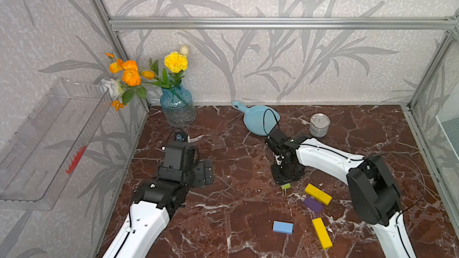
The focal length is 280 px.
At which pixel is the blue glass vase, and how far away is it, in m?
(178, 105), 1.074 m
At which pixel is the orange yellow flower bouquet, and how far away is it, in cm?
(134, 81), 80.9 cm
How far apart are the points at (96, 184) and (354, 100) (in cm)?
107.4
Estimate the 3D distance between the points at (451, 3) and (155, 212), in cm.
108.1
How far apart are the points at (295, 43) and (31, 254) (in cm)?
99.6
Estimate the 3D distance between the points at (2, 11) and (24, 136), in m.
0.279
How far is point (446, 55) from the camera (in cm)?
104.0
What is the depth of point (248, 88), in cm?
121.8
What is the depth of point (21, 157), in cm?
64.5
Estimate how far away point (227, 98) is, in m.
1.256
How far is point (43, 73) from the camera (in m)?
0.712
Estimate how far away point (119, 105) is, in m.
0.937
